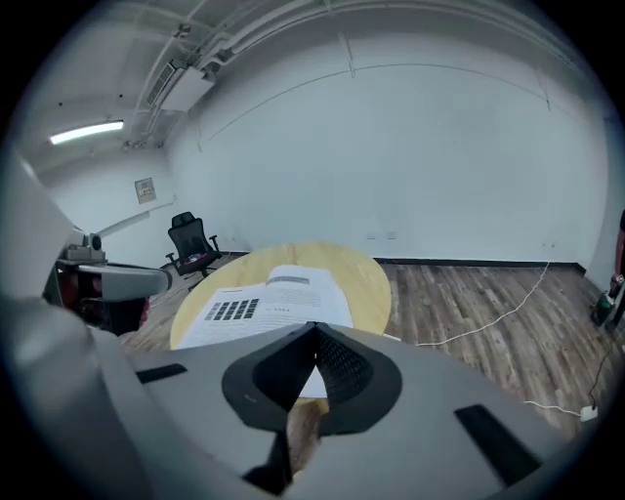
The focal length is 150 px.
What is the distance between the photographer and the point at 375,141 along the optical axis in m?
1.183

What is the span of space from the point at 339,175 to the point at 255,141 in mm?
1231

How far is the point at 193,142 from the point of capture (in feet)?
6.370

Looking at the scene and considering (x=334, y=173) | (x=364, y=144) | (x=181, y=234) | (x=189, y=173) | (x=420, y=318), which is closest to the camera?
(x=420, y=318)

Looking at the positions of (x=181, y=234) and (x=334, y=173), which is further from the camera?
(x=181, y=234)

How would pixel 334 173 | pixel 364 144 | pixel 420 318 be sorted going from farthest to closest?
1. pixel 334 173
2. pixel 364 144
3. pixel 420 318

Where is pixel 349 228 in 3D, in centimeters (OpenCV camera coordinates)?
(40.1, -28.7, 168.6)

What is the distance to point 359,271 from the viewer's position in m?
0.380

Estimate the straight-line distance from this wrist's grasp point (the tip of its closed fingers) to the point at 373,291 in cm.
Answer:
23.9

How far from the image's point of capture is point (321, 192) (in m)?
1.617

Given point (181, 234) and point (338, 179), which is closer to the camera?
point (338, 179)

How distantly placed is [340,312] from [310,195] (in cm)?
162.7

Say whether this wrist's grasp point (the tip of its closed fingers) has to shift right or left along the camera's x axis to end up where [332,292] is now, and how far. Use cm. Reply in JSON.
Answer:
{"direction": "right", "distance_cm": 4.6}

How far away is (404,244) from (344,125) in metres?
1.428

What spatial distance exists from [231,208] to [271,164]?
1.092 metres

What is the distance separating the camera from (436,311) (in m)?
0.970

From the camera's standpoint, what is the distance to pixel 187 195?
260.7 centimetres

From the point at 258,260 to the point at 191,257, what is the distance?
178.0 centimetres

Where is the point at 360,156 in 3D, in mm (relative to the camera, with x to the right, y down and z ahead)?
(464, -966, 1302)

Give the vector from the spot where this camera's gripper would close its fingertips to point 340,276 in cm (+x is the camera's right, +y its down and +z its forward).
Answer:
(7.2, 0.9, 26.5)

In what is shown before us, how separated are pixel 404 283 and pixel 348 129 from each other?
5.462 ft

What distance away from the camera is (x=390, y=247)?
159.6cm

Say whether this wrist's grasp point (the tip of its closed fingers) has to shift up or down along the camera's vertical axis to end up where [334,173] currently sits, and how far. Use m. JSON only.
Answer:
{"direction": "up", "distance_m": 0.906}

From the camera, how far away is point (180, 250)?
5.335 ft

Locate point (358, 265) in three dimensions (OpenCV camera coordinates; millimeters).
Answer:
(126, 36, 411)

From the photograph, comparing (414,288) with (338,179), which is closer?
(414,288)

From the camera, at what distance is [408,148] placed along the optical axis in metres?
1.100
